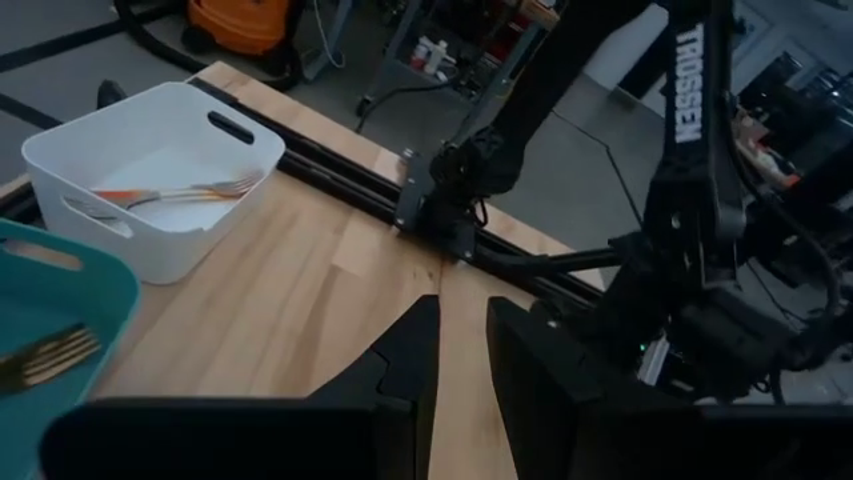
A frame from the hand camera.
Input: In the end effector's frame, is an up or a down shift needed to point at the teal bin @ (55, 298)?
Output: Move the gripper down.
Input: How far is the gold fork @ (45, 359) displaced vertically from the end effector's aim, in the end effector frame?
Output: Should be 12 cm down.
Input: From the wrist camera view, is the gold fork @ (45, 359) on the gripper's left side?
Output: yes
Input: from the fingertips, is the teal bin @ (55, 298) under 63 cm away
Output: yes
